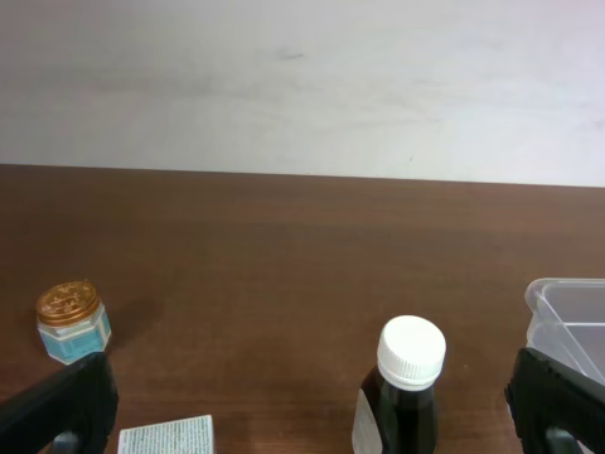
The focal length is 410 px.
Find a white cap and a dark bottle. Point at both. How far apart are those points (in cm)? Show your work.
White cap: at (411, 348), depth ~ 18.3 cm
Dark bottle: at (395, 414), depth ~ 19.2 cm
Offset across the image ~ 3.4 cm
Depth offset = 19.2 - 18.3 = 0.9 cm
Distance = sqrt(offset across the image**2 + depth offset**2) = sqrt(3.4**2 + 0.9**2) = 3.5 cm
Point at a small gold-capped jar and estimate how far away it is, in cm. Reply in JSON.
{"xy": [72, 317], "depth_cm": 27.9}
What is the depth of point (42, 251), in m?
0.424
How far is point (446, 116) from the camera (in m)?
0.581
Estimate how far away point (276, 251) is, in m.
0.446
